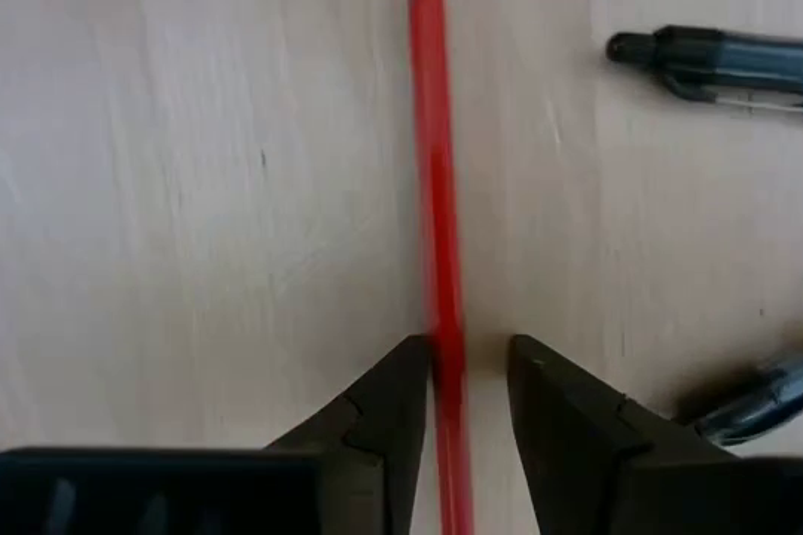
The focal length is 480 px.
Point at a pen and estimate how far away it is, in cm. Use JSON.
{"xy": [696, 58], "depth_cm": 9.3}
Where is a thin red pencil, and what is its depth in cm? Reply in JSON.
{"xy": [429, 36], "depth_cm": 9.6}
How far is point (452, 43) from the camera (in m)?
0.099
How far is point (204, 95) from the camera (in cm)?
9.9
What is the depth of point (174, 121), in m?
0.100
